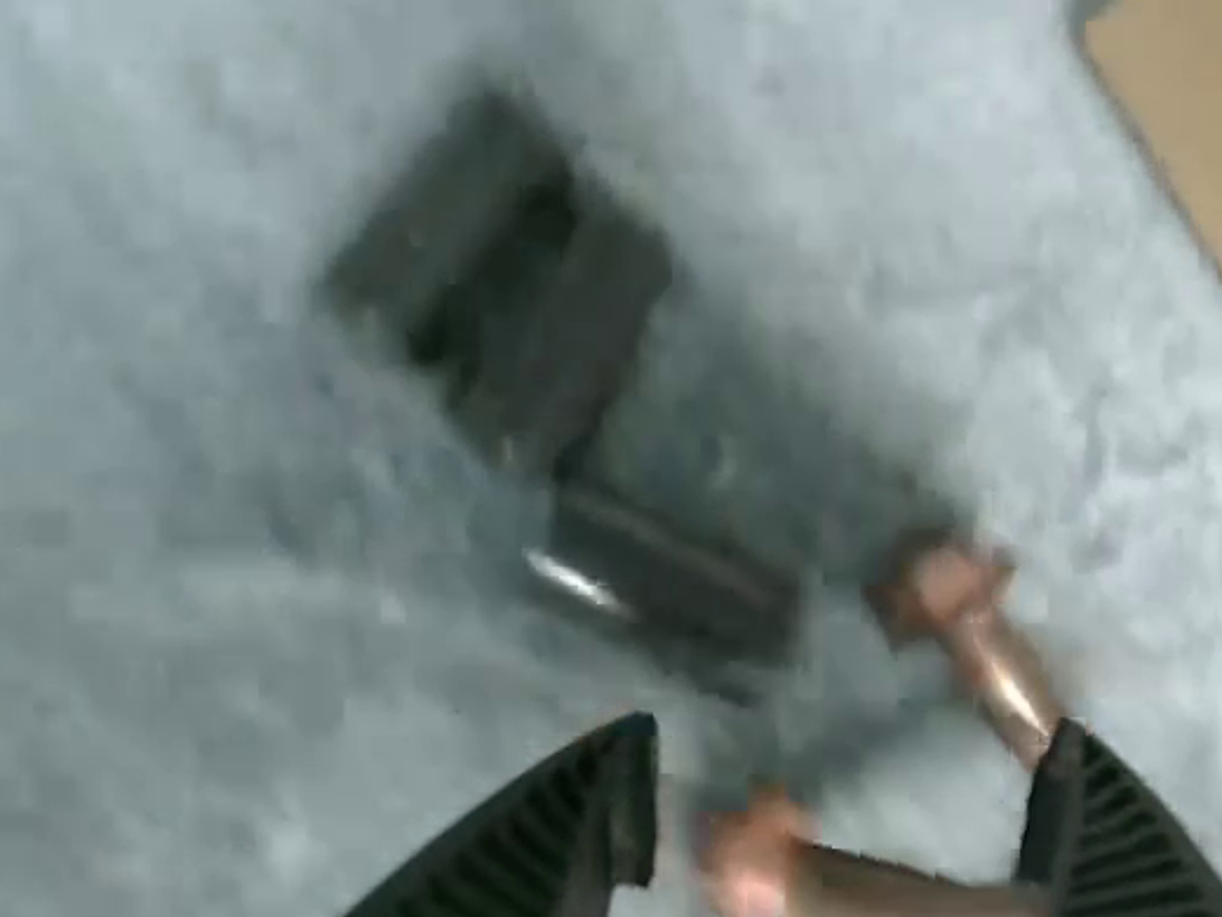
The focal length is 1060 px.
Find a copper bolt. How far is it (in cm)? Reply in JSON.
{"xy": [948, 588], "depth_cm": 14.1}
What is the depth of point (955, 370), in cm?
15.8
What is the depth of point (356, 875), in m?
0.138
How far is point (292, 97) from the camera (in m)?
0.145
